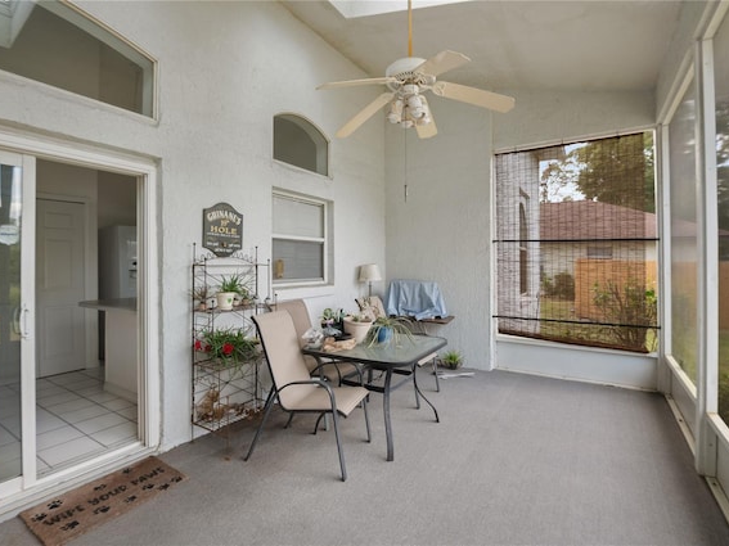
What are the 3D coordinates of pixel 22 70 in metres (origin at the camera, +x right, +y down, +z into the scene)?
(-1.93, -1.15, 2.16)

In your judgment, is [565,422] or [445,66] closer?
[445,66]

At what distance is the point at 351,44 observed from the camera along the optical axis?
4358 mm

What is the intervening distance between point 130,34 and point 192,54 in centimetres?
46

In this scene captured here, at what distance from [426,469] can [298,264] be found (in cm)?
257

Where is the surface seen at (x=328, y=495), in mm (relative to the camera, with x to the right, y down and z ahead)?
(-211, 1322, 2220)

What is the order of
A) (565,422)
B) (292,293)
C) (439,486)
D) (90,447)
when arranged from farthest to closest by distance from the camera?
(292,293) → (565,422) → (90,447) → (439,486)

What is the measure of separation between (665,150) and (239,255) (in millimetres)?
4441

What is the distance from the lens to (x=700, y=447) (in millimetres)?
2375

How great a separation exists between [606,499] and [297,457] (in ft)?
6.43

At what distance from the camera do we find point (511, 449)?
275 centimetres

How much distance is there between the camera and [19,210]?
2.24m

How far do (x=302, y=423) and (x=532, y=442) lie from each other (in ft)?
6.18

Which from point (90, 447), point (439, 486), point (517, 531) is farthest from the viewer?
point (90, 447)

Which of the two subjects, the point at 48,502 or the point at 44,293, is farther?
the point at 44,293

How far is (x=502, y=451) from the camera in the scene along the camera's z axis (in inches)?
107

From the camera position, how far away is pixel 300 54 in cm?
402

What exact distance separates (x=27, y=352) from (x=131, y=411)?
135 cm

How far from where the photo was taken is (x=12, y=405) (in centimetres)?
223

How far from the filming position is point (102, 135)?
2.43 meters

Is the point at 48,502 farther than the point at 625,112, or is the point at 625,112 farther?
the point at 625,112

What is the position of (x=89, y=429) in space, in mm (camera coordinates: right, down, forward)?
(-2170, 1240, 3012)

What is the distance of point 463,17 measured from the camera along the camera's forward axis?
3.30 metres
